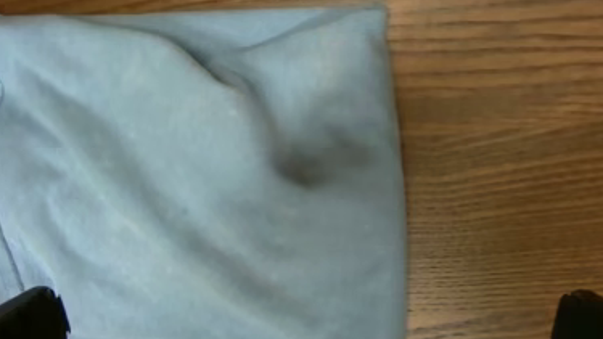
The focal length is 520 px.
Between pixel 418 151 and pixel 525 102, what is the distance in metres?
0.05

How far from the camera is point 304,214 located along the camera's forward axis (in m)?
0.26

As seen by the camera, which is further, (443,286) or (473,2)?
(443,286)

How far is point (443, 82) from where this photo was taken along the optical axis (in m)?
0.24

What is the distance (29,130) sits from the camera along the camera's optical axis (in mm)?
275

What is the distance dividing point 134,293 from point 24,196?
2.99 inches

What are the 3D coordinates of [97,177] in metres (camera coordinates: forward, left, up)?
(0.265, 0.103, -0.004)

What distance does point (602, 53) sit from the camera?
0.23 m

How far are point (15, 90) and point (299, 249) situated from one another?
0.17 metres

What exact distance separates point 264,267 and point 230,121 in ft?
0.25

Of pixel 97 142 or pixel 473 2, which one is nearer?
pixel 473 2

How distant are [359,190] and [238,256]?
0.07 m

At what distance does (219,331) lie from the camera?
0.28 m

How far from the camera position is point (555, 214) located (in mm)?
246

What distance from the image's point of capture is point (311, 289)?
0.27 metres

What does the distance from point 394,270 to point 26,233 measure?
191 mm

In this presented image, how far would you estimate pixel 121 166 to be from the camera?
0.27 m

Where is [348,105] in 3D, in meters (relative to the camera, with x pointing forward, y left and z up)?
(0.248, -0.022, 0.031)

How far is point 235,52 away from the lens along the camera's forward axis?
252mm

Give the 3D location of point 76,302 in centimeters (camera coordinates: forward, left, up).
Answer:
(28.1, 11.8, -7.0)
